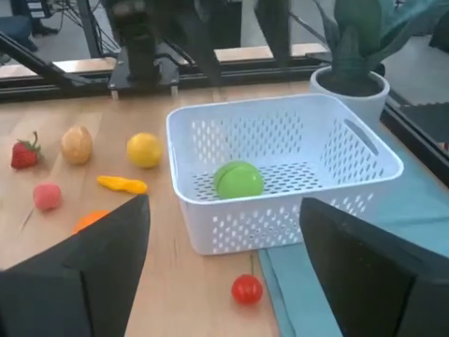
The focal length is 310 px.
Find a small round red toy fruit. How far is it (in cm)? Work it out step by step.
Pixel: (247, 286)
Opposite edges: (231, 289), (262, 289)
Size in pixels = 262 - 231 = 31 px
Physical size ≈ 2.5 cm
Depth = focal length * physical size / size in pixels = 310 * 2.5 / 31 = 25.0 cm
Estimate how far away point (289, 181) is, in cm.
36.3
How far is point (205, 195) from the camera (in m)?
0.352
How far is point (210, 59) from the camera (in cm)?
22.8
